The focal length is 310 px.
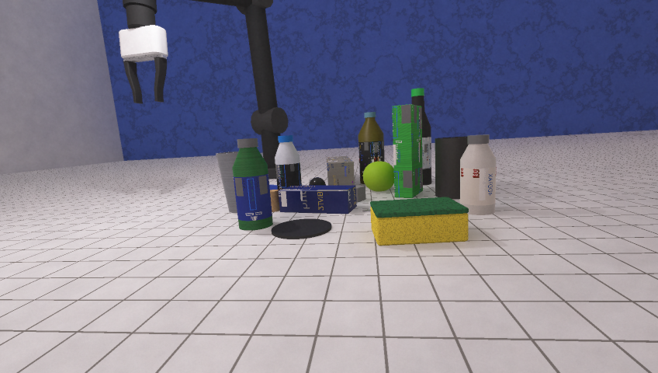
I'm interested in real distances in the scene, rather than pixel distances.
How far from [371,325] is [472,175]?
0.331 meters

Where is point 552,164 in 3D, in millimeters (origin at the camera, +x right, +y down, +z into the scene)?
(713, -70, 990)

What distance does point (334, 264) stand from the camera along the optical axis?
1.064 feet

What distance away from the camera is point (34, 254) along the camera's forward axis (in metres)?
0.419

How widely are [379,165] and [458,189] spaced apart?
173mm

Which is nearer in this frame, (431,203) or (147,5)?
(431,203)

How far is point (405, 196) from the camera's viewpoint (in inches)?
24.63

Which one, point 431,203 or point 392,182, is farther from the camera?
point 392,182

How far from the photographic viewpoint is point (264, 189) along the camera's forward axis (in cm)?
46.8

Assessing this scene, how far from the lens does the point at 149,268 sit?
34.5 cm

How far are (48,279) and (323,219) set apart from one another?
13.44 inches

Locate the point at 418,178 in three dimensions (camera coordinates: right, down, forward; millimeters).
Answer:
(189, -17, 654)

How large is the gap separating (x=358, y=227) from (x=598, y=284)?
265 mm

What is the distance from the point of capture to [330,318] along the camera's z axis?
0.228 metres

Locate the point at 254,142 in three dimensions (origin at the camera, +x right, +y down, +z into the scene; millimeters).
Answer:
(-112, -65, 463)

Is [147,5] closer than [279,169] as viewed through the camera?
No

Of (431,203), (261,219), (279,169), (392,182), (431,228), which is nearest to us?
(431,228)

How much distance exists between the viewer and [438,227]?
1.189 ft

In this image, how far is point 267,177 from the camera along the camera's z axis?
0.475 meters

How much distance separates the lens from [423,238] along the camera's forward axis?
36.5 centimetres

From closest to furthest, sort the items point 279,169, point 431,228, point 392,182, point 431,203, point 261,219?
point 431,228 < point 431,203 < point 261,219 < point 279,169 < point 392,182

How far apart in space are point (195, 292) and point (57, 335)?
3.77 inches

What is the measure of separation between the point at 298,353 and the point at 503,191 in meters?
0.581
